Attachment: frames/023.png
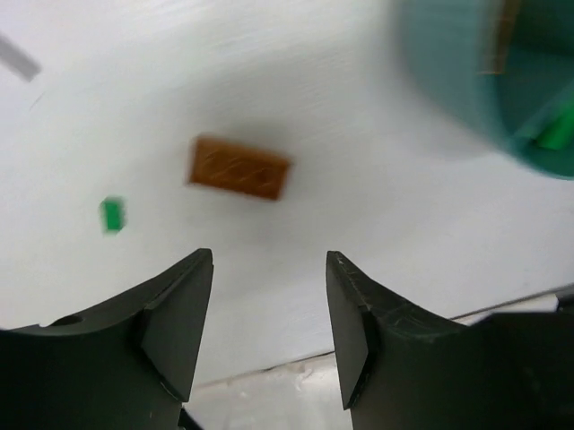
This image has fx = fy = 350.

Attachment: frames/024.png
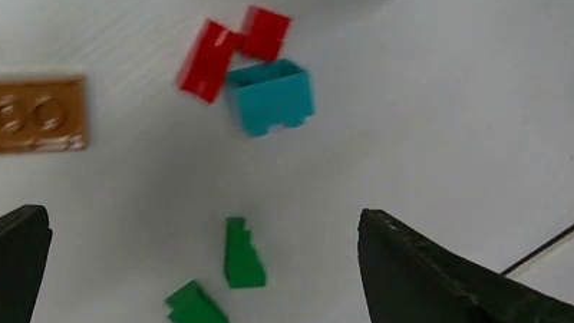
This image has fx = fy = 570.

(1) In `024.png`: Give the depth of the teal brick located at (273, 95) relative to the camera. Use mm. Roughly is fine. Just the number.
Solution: 231
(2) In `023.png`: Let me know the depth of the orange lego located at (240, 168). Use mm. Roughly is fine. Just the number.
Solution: 230
